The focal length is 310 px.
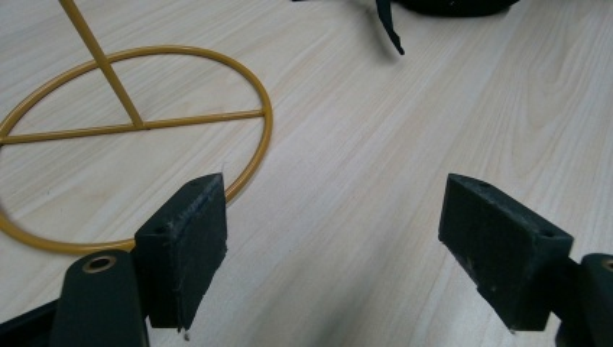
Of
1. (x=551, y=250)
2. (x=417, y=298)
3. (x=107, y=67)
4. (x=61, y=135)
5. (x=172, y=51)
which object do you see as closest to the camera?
(x=551, y=250)

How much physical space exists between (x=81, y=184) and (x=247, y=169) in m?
0.087

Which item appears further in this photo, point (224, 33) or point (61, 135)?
point (224, 33)

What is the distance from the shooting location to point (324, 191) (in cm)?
16.3

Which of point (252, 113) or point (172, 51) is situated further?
point (172, 51)

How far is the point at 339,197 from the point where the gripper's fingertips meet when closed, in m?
0.048

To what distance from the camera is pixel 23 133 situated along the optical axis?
18.3cm

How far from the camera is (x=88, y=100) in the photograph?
0.200 m

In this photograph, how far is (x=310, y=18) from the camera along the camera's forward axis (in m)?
0.262

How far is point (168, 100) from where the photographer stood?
20.1 cm

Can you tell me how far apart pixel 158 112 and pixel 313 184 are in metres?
0.109

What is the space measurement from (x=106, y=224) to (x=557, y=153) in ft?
0.805

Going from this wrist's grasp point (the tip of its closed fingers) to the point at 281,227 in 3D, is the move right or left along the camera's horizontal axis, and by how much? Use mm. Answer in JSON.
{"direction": "left", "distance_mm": 22}

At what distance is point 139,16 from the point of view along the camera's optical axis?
26.1 cm

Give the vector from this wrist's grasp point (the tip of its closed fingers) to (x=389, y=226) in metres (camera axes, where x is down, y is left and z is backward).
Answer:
(0.018, -0.031, -0.038)

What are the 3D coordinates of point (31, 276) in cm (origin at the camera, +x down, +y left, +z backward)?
(4.5, 12.0, -13.6)

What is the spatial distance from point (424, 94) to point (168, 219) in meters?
0.186

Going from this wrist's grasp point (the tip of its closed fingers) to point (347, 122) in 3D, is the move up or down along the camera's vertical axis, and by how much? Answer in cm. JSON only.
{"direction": "up", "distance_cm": 3.9}

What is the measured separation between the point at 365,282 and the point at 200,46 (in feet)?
0.670

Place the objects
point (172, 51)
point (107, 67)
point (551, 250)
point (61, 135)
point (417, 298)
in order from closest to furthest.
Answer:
point (551, 250) → point (417, 298) → point (107, 67) → point (61, 135) → point (172, 51)

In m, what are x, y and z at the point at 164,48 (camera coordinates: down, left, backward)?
(-0.092, 0.105, -0.230)

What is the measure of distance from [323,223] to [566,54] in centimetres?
23.6

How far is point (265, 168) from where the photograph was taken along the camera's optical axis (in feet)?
0.561

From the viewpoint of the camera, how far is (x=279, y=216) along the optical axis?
155 mm

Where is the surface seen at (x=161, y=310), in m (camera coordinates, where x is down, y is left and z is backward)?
(0.030, 0.032, -0.069)

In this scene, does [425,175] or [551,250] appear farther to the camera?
[425,175]

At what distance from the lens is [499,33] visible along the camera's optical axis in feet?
0.824
